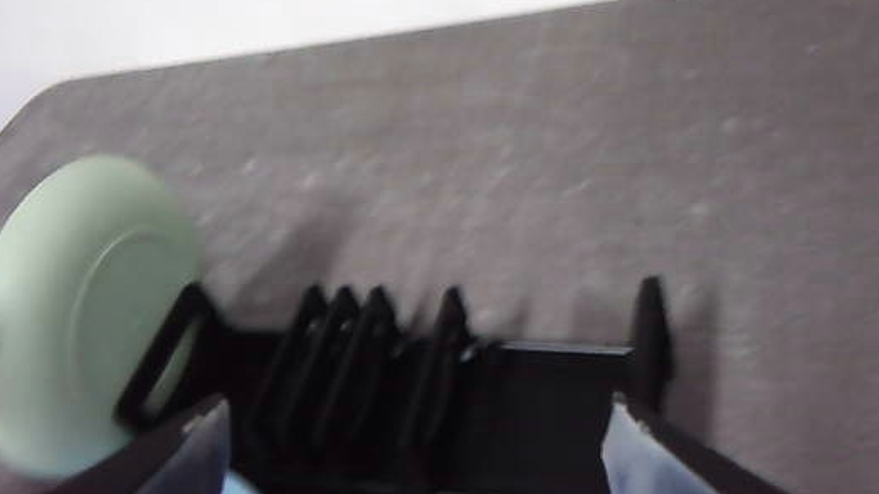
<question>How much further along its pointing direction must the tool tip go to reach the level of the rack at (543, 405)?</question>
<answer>about 26.6 cm</answer>
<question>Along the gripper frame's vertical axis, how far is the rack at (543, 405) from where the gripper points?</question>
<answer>down by 16.2 cm</answer>
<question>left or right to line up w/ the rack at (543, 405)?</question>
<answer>right</answer>
